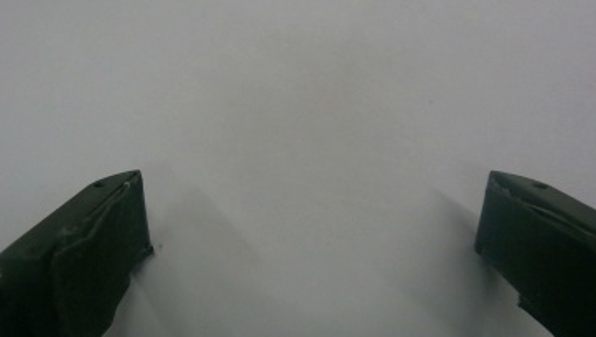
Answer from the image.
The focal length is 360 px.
Compare the depth of the spot at [292, 127] and the spot at [580, 237]. Which is farther?
[A] the spot at [292, 127]
[B] the spot at [580, 237]
A
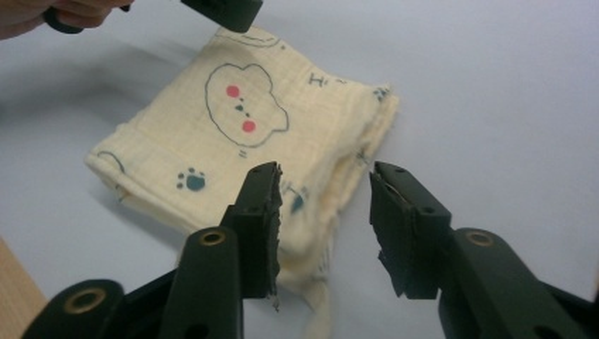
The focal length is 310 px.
Compare the depth of the spot at [38, 163] and the spot at [523, 50]. Which is farther?
[A] the spot at [38, 163]
[B] the spot at [523, 50]
B
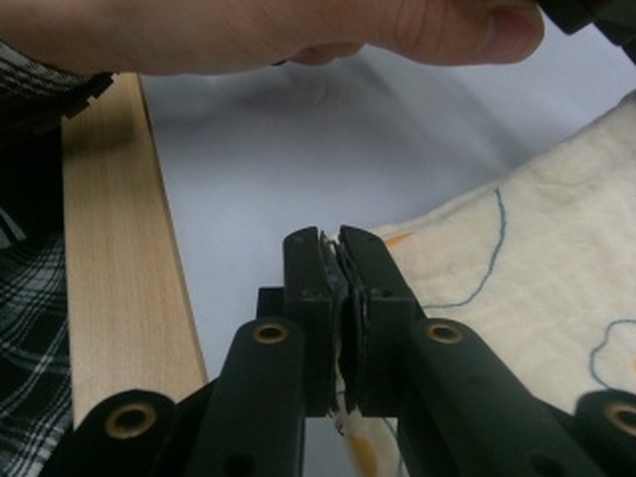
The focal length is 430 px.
Compare the depth of the spot at [159, 183] and the spot at [158, 58]. Which is farther?
[A] the spot at [158, 58]
[B] the spot at [159, 183]
B
